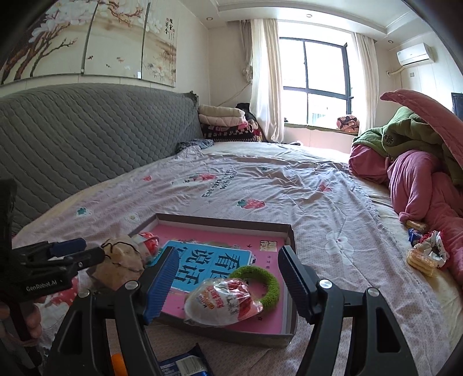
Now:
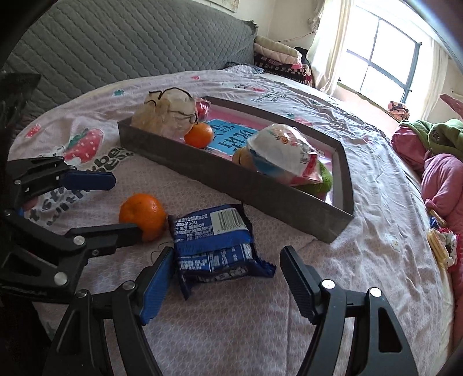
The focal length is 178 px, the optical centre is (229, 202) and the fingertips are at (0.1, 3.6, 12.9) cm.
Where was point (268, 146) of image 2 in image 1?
[200, 312]
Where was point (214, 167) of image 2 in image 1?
[171, 320]
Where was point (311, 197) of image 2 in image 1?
[251, 333]
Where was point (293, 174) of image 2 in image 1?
[229, 324]
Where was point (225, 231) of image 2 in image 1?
[189, 375]
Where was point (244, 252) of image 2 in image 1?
out of view
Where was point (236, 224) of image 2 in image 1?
[195, 369]
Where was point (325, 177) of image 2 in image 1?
[267, 298]
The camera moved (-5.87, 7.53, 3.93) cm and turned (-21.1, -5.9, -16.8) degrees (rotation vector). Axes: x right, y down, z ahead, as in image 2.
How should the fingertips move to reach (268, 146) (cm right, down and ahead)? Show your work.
Match in image 1: (200, 312)
Lens distortion: too large to triangulate
Depth by eye: about 12.3 cm
Right of the camera: about 2.8 cm
Down from the camera: about -4.1 cm
Offset = (right, down, depth) - fingertips = (2.8, -4.1, 12.3) - (0.1, 3.6, 12.9) = (2.7, -7.7, -0.6) cm
If I closed now, would that point be between the fingertips? no
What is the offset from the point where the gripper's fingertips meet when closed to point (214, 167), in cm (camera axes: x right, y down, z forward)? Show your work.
Match in image 1: (171, 320)
Lens distortion: too large to triangulate
Depth by eye: about 16.1 cm
Right of the camera = (x - centre x) * depth / focal length = (214 - 229) * 16.1 / 178 = -1.4 cm
Down from the camera = (y - centre y) * depth / focal length = (167 - 202) * 16.1 / 178 = -3.2 cm
Offset = (right, down, depth) - fingertips = (-1.4, -3.2, 16.1) - (0.1, 3.6, 12.9) = (-1.5, -6.8, 3.2) cm
If I closed now, would that point be between the fingertips? no
